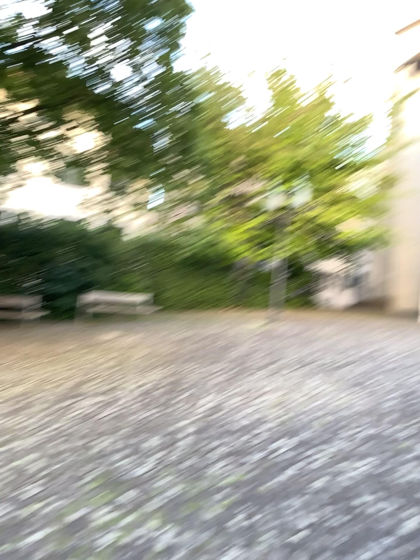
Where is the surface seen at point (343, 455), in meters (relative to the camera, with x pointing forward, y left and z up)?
(3.42, -0.99, -1.33)

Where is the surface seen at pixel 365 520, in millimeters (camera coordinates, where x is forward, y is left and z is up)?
(2496, -839, -1326)

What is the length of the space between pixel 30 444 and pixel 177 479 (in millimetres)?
1297

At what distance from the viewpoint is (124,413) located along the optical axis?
4336 millimetres

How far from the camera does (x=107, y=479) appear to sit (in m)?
2.97

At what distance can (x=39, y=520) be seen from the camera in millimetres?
2471

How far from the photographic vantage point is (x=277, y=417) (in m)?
4.27

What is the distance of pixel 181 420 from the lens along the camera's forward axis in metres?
4.18

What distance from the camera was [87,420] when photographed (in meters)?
4.13

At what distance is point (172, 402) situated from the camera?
186 inches

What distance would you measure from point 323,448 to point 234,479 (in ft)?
2.97

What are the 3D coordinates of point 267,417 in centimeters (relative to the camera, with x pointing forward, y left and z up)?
(427, -53, -132)

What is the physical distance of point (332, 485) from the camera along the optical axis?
2.91 m

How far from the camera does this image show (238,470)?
10.2 ft
